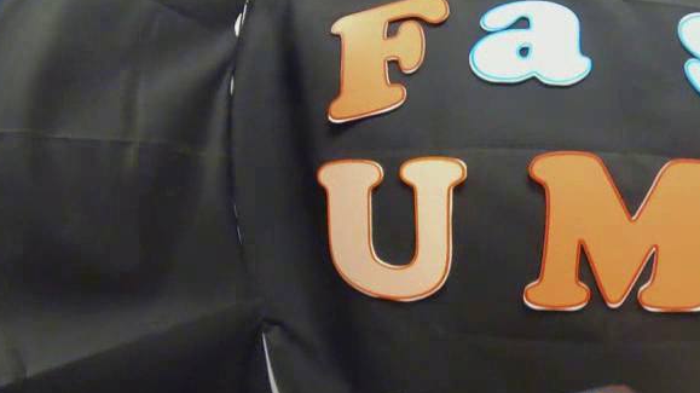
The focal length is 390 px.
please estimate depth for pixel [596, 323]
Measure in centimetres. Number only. 52.5
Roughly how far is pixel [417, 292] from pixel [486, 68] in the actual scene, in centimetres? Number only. 49.8
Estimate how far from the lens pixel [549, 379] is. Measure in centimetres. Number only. 56.3
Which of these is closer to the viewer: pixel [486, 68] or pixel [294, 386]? pixel [486, 68]
